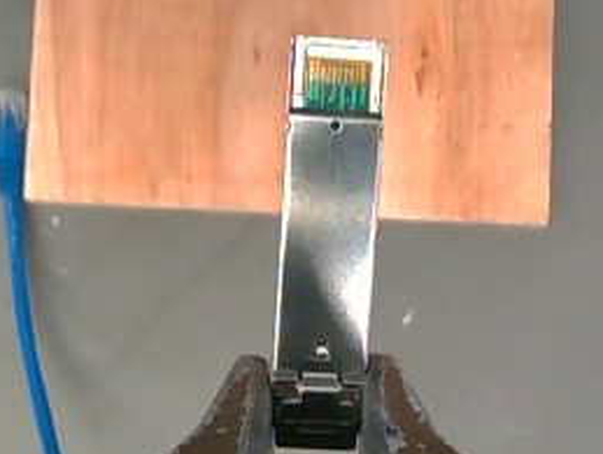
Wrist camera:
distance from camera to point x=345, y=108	12.8 cm
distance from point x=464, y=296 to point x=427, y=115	8.1 cm
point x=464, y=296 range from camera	39.7 cm
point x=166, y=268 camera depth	38.8 cm
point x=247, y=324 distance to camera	38.9 cm
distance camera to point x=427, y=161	39.1 cm
